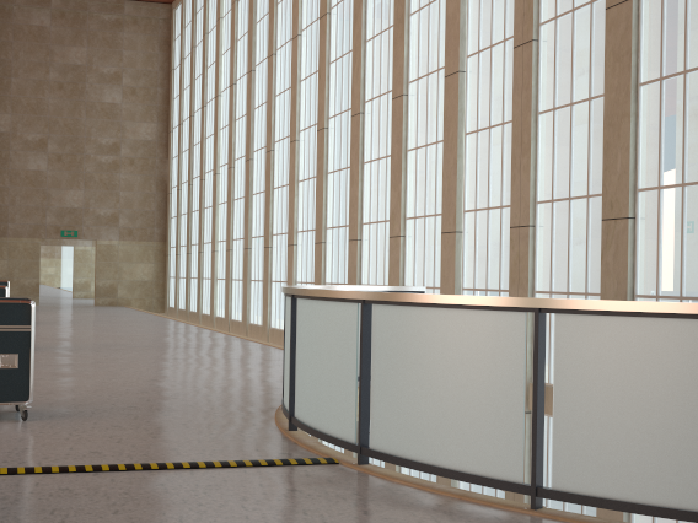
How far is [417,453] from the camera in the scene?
33.2 ft

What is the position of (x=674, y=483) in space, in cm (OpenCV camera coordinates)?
(246, 168, 827)

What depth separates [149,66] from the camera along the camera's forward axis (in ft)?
202

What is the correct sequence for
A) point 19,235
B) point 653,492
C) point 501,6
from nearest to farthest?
point 653,492
point 501,6
point 19,235

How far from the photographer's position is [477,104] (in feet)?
75.7

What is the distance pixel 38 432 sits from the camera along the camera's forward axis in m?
12.7

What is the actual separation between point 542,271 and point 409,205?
6.93 meters

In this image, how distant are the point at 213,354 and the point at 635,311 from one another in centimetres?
1846

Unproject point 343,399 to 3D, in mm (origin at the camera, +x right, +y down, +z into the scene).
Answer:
(-59, 1444, 11353)

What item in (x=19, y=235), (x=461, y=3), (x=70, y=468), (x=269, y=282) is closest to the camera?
(x=70, y=468)

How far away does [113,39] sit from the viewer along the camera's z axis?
61.1 m

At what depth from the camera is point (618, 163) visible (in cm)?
1764

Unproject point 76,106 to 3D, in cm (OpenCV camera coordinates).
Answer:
(-1519, -867, 6043)

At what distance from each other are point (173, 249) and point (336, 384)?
163ft

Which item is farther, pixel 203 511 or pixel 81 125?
pixel 81 125

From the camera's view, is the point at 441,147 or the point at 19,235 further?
the point at 19,235

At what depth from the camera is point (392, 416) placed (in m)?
10.5

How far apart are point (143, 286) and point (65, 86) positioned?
12.0 meters

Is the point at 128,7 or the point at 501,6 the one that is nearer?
the point at 501,6

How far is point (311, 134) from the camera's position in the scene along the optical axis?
3496 cm

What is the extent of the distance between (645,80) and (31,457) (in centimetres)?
1117

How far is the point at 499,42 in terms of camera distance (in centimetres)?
2213

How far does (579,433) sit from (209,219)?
4279 centimetres
